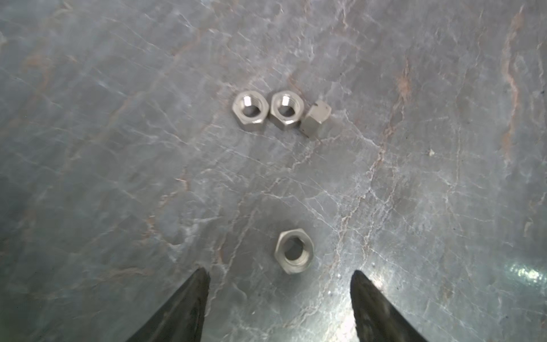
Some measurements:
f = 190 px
Estimate the left/right move needed to align the gripper with the shiny silver nut near column 249, row 107. (Unit: cm) No need to be exact. Answer: Left by 2 centimetres
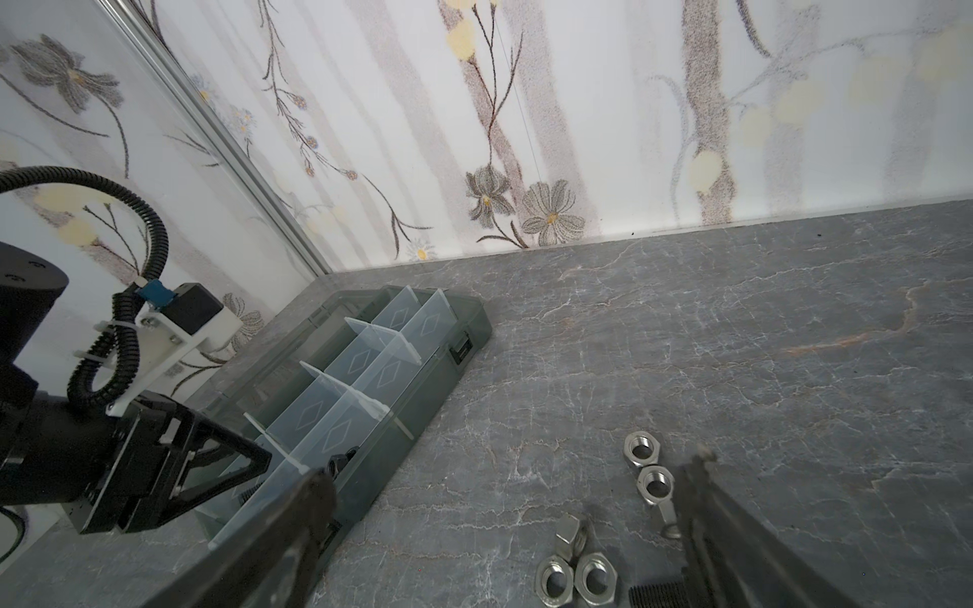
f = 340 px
Estimate the left/right move needed to align the gripper with the shiny silver nut near column 555, row 575. (Unit: cm) No need to be exact. Answer: Right by 4 centimetres
